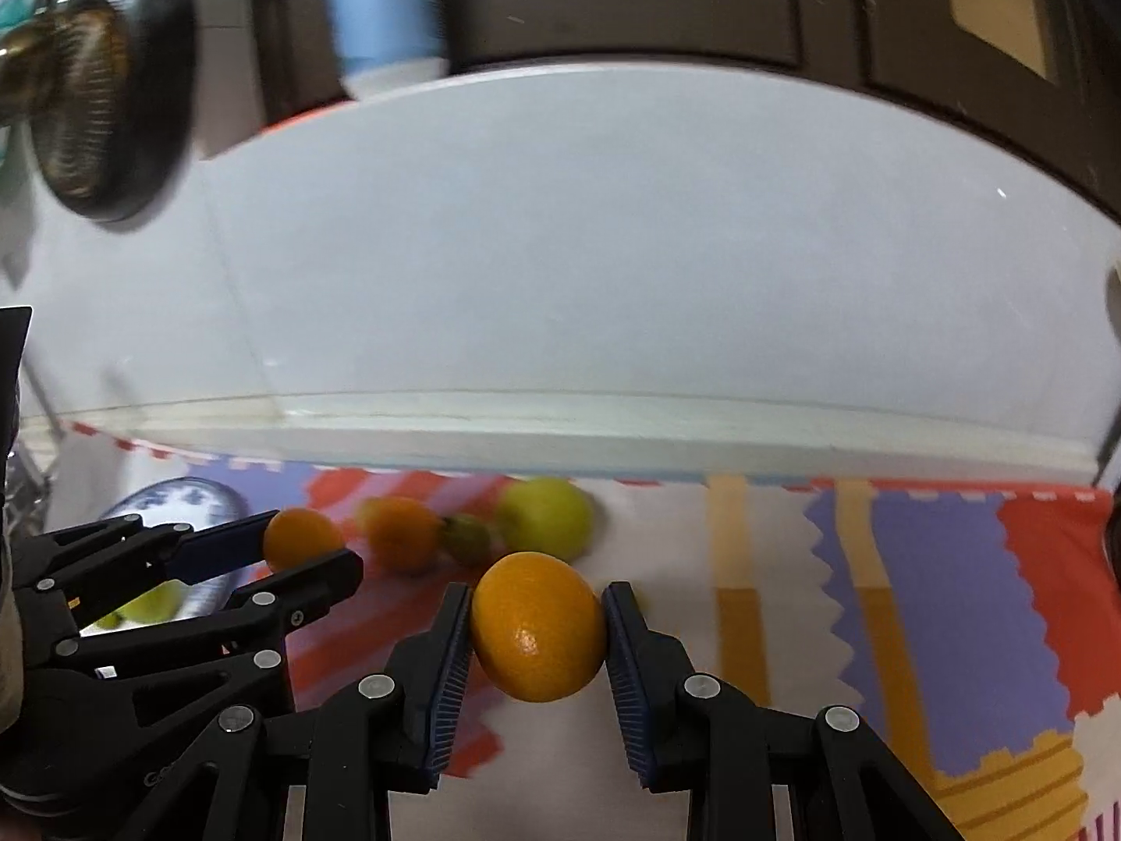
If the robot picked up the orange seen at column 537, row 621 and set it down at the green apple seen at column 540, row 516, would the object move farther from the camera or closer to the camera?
farther

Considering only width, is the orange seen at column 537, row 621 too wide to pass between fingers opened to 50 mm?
no

